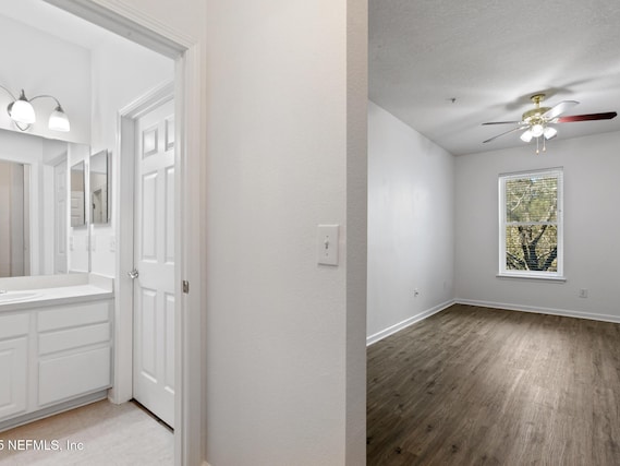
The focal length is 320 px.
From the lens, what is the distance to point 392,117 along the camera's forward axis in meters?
4.02

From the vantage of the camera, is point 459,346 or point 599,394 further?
point 459,346

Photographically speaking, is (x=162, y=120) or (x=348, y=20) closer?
(x=348, y=20)

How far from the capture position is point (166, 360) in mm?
2093

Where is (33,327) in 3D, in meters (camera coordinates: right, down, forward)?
(-1.76, 0.60, 2.08)

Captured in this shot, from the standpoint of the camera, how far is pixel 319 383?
3.51 feet

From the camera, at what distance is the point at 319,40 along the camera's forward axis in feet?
3.52

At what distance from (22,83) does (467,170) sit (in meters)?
5.93

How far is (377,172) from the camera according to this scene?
146 inches

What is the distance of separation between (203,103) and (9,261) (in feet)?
6.69

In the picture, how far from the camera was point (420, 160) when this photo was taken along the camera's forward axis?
4.65 meters

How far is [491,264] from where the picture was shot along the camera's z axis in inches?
214

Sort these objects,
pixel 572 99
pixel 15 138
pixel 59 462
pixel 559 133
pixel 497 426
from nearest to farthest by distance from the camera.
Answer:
pixel 59 462
pixel 497 426
pixel 15 138
pixel 572 99
pixel 559 133

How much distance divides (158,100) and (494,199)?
17.3 ft

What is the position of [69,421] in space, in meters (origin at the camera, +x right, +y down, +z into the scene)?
(-1.57, 1.23, 2.13)

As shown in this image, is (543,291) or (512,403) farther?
(543,291)

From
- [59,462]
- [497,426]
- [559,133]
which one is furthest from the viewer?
[559,133]

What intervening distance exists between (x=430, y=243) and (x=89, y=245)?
4338 mm

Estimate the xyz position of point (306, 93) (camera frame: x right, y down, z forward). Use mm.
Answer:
(-11, -483, 1119)

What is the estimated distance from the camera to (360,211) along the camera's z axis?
1052mm

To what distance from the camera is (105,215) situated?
8.15ft

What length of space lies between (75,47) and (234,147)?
2.33 metres

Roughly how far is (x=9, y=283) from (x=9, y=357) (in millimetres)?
628
